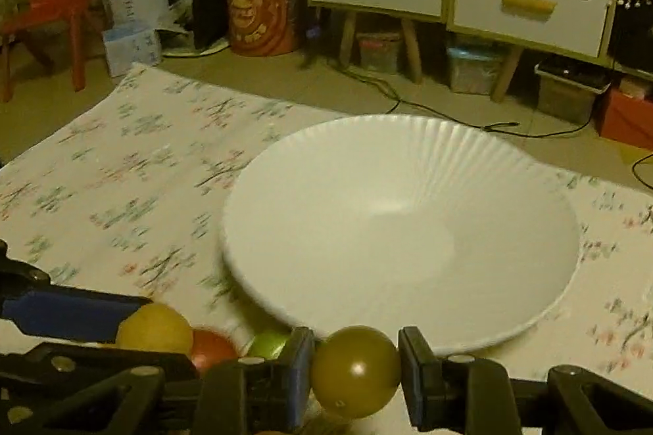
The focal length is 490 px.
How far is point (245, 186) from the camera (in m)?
0.30
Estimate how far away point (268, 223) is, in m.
0.29
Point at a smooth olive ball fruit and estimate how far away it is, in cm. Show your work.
Pixel: (355, 372)
Edges: (355, 326), (355, 419)
Span in the image = 419 − 326 = 93 px
True span ≈ 2.8 cm
Depth = focal length × true span ÷ span in the image = 490 × 2.8 ÷ 93 = 14.8 cm
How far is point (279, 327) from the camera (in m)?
0.27
